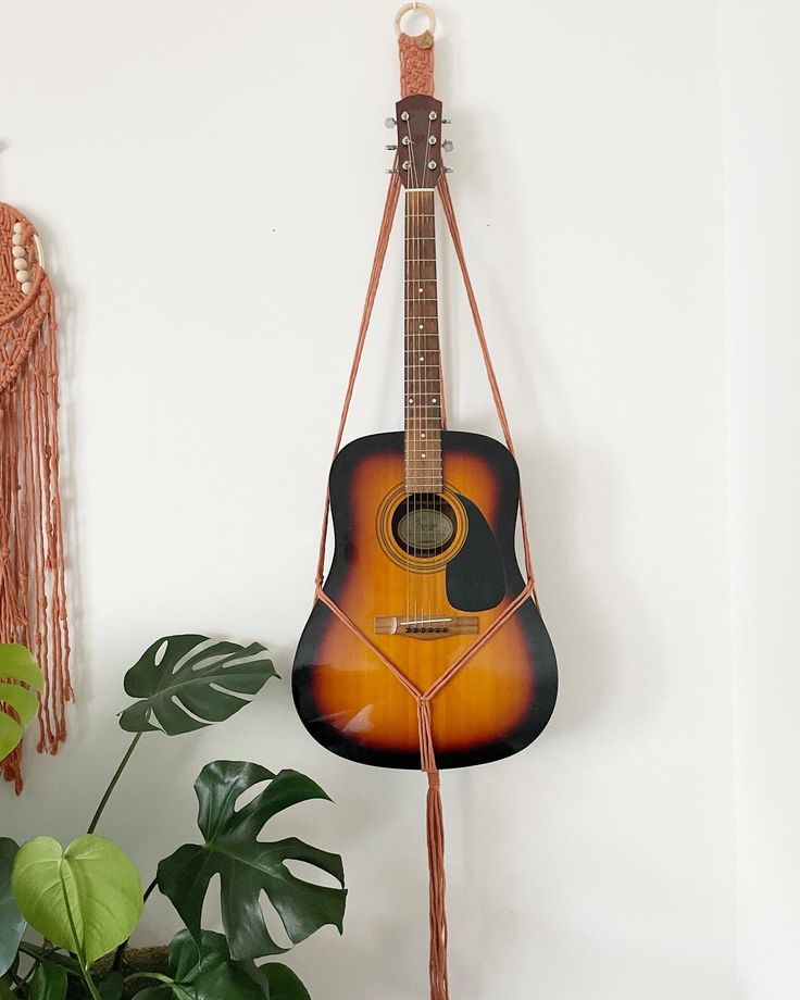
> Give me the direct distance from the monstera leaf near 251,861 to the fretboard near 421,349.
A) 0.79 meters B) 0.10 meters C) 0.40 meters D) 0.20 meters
A) 0.79 meters
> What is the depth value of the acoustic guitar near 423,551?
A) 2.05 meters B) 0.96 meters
A) 2.05 meters
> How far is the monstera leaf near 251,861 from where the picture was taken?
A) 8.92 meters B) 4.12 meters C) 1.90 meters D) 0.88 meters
C) 1.90 meters
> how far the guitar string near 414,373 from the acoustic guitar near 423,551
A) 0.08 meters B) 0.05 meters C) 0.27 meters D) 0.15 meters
C) 0.27 meters
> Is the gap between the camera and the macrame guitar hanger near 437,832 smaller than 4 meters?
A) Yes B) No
A) Yes
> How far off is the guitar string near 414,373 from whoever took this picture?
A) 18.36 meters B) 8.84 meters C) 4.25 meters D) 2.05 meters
D) 2.05 meters
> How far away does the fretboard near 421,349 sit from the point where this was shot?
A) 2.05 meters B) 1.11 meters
A) 2.05 meters
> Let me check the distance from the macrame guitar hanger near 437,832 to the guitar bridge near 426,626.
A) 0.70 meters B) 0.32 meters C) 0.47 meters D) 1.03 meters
B) 0.32 meters
